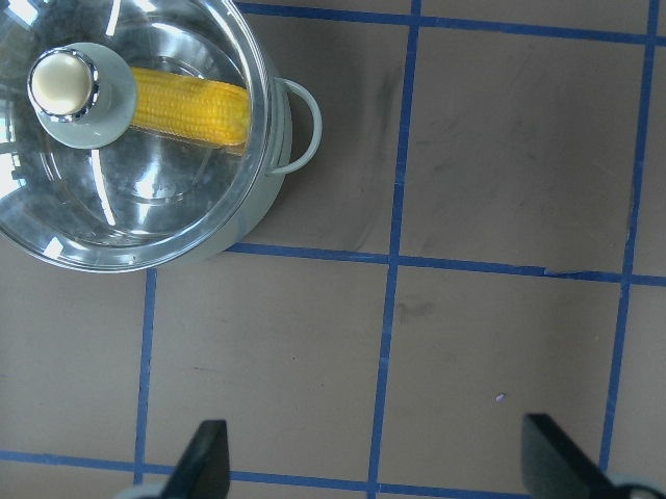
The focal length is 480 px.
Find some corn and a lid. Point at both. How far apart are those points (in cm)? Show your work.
Corn: at (193, 108), depth ≈ 38.5 cm
Lid: at (111, 187), depth ≈ 43.2 cm
Gap in the image plane ≈ 10.5 cm
Depth gap = 43.2 − 38.5 = 4.7 cm
Total distance = √(gap in the image plane² + depth gap²) = √(10.5² + 4.7²) = 11.5 cm
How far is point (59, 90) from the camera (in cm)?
28.9
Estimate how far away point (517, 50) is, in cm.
47.4
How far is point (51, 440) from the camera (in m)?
0.502
